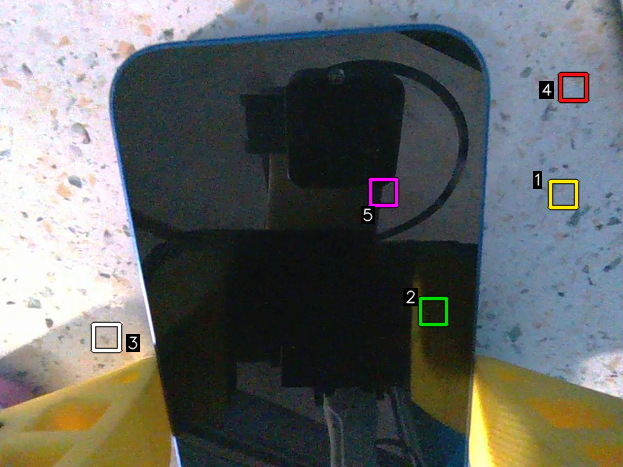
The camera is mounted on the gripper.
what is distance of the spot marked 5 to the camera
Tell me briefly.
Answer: Around 7.4 centimeters.
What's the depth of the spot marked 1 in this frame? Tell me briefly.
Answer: 8.6 centimeters or so.
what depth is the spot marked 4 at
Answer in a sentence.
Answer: The camera is 8.1 centimeters from the spot marked 4.
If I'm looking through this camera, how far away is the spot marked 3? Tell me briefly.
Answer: About 9.2 centimeters.
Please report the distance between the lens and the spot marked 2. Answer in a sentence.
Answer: I'd estimate 8.1 centimeters.
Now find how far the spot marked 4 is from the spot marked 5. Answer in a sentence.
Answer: They're about 4.9 centimeters apart.
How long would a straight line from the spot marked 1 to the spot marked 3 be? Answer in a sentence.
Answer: I get 11.3 centimeters.
